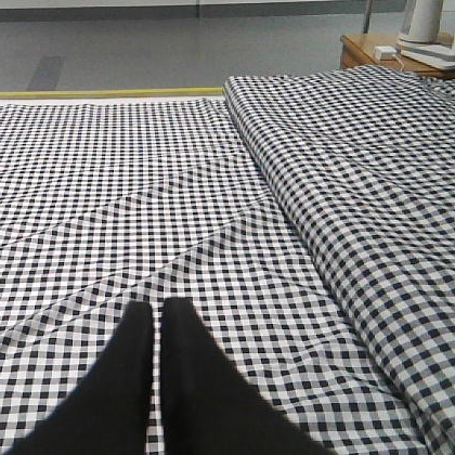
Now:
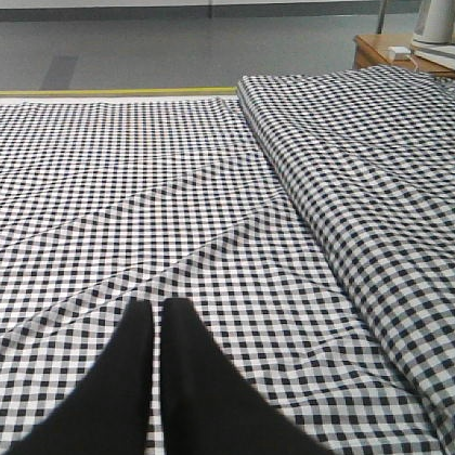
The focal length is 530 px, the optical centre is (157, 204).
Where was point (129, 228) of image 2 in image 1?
[114, 232]
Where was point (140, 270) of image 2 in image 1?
[125, 275]
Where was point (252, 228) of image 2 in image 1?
[239, 230]
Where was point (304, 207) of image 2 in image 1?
[291, 209]
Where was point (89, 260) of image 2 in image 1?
[73, 266]
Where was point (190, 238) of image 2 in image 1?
[176, 242]
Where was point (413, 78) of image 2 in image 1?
[399, 78]
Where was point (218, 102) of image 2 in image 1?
[205, 103]
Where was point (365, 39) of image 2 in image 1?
[352, 39]
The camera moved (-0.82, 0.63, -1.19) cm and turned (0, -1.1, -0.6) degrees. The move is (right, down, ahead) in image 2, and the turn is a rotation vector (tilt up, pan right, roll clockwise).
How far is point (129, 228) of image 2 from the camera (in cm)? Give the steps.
Same point in image 1: (114, 232)
Lens distortion: small
Without the rotation = (114, 232) rotated by (0, 1.1, 0.6) degrees = (124, 232)
Shift in x = 124 - 129 = -5 px, too small to triangulate
Estimated depth ≈ 92.3 cm
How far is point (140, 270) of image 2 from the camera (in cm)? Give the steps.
Same point in image 1: (125, 275)
Lens distortion: small
Without the rotation = (125, 275) rotated by (0, 1.1, 0.6) degrees = (134, 275)
Shift in x = 134 - 140 = -6 px, too small to triangulate
Estimated depth ≈ 82.5 cm
